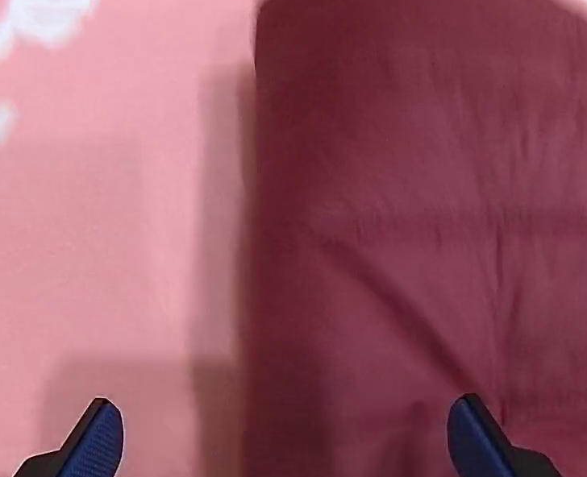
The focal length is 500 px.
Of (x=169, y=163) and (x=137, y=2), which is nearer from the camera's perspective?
(x=169, y=163)

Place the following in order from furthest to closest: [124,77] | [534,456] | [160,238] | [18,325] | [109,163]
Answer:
[124,77] > [109,163] > [160,238] > [18,325] > [534,456]

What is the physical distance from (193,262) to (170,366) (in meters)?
0.050

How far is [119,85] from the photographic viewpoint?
0.980 ft

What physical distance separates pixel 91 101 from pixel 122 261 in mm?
129

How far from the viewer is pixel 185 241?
22.7cm

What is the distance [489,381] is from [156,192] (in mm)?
179

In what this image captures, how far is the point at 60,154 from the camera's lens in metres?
0.257

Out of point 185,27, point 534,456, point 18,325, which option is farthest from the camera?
point 185,27

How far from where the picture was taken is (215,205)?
0.244 meters

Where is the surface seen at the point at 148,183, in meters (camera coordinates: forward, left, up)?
(0.249, 0.074, 0.029)

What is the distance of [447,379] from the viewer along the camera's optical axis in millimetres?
145

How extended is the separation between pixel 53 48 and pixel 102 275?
0.211m

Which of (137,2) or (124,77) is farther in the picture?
(137,2)

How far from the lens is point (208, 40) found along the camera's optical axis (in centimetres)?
33.7

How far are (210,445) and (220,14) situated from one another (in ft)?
1.019

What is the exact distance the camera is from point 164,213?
237mm

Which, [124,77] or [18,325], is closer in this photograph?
[18,325]

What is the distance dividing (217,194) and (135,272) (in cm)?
6.0

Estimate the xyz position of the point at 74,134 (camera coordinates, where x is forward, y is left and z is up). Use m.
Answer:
(0.267, 0.126, 0.062)

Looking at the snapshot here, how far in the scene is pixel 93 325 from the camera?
19.6 centimetres

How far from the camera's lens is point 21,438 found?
16.3 cm

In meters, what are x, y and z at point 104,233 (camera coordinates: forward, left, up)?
(0.226, 0.090, 0.003)
